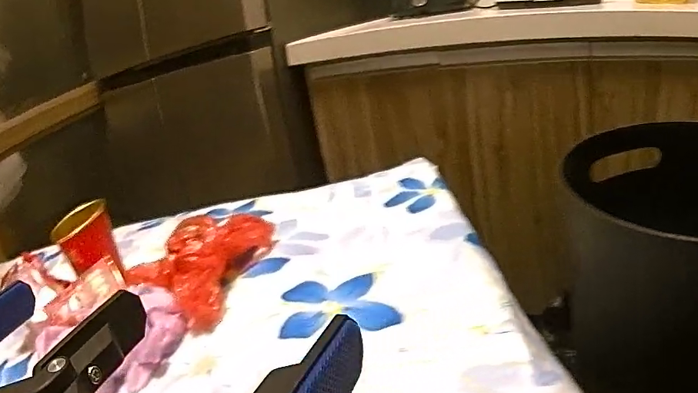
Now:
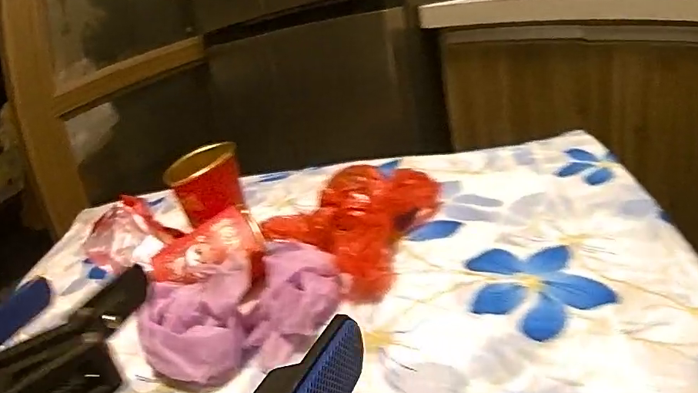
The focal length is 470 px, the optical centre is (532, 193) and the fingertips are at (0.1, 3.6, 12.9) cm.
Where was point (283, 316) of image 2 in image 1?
[140, 348]
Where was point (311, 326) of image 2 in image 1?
[159, 354]
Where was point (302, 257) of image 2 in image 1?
[152, 299]
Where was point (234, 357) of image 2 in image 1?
[107, 385]
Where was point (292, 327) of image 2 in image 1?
[146, 357]
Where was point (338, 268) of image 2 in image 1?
[178, 306]
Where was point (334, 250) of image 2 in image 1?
[173, 291]
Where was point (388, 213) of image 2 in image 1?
[219, 256]
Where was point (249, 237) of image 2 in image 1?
[113, 284]
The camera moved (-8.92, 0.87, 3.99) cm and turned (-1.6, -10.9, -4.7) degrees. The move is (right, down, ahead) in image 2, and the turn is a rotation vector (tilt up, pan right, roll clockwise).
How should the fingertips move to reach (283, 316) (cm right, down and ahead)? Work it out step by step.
Match in image 1: (140, 348)
Lens distortion: too large to triangulate
Estimated depth ≈ 24.0 cm
Right of the camera ≈ -14.5 cm
Down from the camera ≈ 7.2 cm
From the fingertips = (right, down, depth) - fingertips = (-14.5, 7.2, 24.0) - (0.1, 3.6, 12.9) = (-14.6, 3.6, 11.1) cm
Between the fingers? no
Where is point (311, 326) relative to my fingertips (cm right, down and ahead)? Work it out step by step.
Match in image 1: (159, 354)
Lens distortion: too large to triangulate
Estimated depth ≈ 24.5 cm
Right of the camera ≈ -12.9 cm
Down from the camera ≈ 7.8 cm
From the fingertips = (right, down, depth) - fingertips = (-12.9, 7.8, 24.5) - (0.1, 3.6, 12.9) = (-13.0, 4.2, 11.6) cm
Between the fingers? no
